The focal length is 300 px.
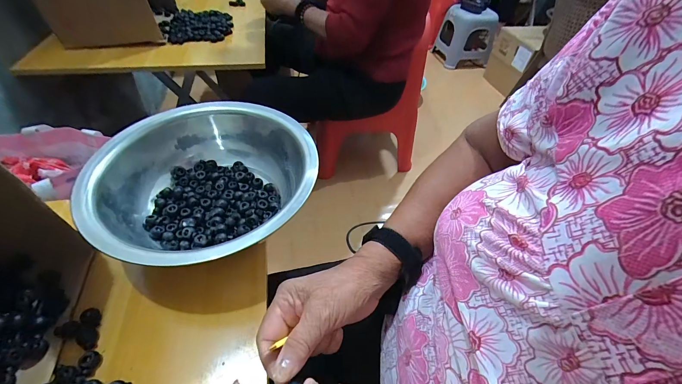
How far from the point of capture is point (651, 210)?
13.8 centimetres

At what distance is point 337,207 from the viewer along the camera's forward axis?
1.111m

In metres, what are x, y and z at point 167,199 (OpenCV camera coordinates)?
(-0.260, 0.011, 0.449)

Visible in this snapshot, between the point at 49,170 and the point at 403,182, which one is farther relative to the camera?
the point at 403,182

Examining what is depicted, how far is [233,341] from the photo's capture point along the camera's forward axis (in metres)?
0.339

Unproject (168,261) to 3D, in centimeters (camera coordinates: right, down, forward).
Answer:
(-17.3, 7.0, 30.1)

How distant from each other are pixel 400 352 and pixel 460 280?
118mm

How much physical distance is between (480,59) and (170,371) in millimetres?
2284

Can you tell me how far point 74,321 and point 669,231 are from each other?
502 mm

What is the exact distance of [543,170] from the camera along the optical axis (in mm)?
211

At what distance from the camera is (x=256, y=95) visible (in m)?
1.213

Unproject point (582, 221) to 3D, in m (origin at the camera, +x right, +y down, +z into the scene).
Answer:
(0.132, 0.016, 0.164)

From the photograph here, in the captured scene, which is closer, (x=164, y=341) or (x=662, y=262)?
(x=662, y=262)

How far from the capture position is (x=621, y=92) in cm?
17.3

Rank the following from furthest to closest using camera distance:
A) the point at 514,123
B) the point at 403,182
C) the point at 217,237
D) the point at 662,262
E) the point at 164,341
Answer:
the point at 403,182
the point at 217,237
the point at 164,341
the point at 514,123
the point at 662,262

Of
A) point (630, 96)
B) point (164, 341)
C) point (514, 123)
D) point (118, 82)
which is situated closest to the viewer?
point (630, 96)

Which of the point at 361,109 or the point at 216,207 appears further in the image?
the point at 361,109

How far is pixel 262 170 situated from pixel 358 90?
741mm

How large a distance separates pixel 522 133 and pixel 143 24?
2.962 ft

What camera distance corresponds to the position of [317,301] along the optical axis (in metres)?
0.258

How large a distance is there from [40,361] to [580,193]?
0.495 meters

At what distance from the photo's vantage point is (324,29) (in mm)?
833

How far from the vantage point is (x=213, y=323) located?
35.4cm
